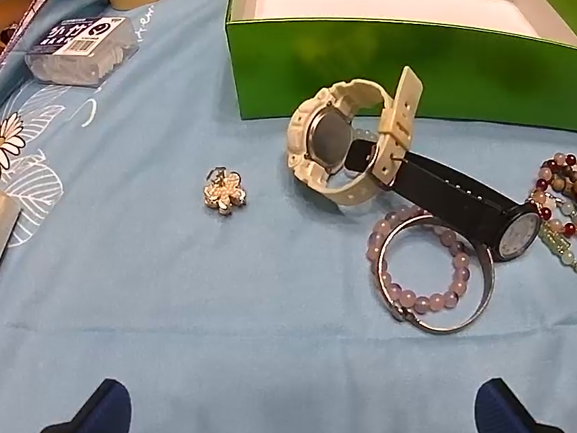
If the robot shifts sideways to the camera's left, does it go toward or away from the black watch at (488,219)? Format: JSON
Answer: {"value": "away from"}
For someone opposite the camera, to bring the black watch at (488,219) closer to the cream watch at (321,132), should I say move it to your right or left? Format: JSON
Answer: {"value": "right"}
